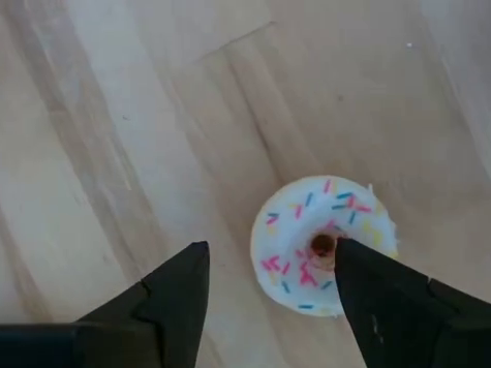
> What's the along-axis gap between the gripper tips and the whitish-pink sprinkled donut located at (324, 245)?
0.6 centimeters
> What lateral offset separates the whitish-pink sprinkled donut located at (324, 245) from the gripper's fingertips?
right: 2.0 centimeters
